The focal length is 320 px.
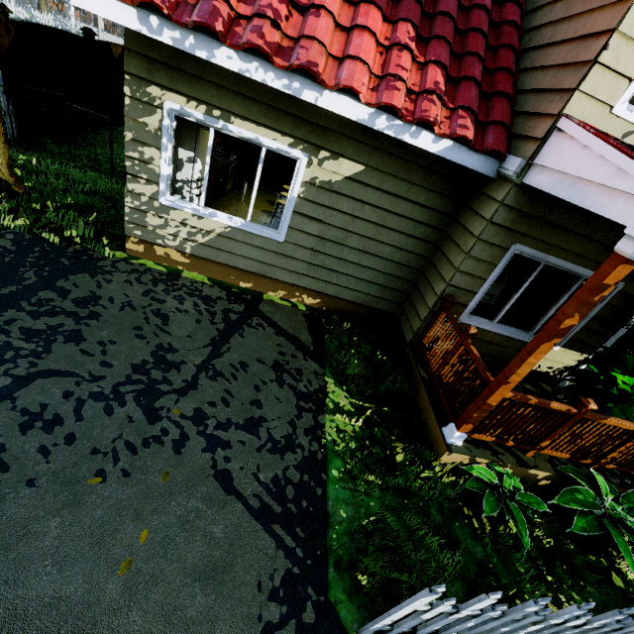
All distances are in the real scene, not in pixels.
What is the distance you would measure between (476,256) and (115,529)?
199 inches

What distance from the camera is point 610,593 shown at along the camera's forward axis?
3.54m

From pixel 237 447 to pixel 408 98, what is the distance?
4603 millimetres

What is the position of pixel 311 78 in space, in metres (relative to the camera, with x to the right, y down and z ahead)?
(-0.06, -2.77, 3.69)

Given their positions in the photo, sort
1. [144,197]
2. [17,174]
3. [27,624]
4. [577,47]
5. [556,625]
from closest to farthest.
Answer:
[27,624] < [556,625] < [577,47] < [144,197] < [17,174]

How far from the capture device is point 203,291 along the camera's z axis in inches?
207

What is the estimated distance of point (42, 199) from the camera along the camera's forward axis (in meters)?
5.60

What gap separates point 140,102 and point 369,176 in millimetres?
3265

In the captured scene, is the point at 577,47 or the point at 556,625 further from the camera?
the point at 577,47

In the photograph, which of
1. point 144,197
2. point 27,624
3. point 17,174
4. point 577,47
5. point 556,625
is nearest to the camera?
point 27,624

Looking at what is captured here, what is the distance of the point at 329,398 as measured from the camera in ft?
14.3

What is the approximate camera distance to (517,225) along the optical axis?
424cm

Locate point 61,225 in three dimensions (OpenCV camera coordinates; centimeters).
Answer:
(-441, -158, 548)

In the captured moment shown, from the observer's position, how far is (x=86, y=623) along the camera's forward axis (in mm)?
2148

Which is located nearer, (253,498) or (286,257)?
(253,498)

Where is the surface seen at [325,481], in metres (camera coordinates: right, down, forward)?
(0.09, 1.79, 3.43)

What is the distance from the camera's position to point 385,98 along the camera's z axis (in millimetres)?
3738

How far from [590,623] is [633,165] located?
3.60 meters

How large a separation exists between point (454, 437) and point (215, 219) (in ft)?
15.2

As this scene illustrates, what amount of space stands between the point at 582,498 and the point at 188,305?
575cm

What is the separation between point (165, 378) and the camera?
375 centimetres

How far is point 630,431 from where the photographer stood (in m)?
3.95

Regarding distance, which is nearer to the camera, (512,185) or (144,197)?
(512,185)
